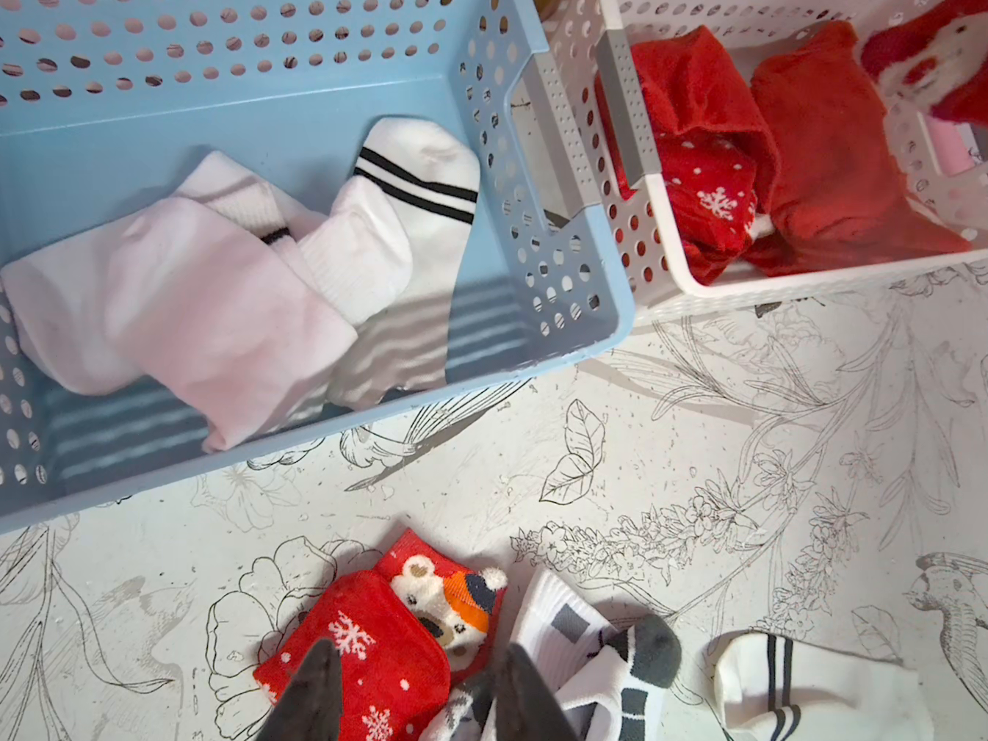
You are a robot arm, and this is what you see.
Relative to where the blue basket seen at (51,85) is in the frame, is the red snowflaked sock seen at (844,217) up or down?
Down
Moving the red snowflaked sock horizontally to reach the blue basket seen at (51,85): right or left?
Left
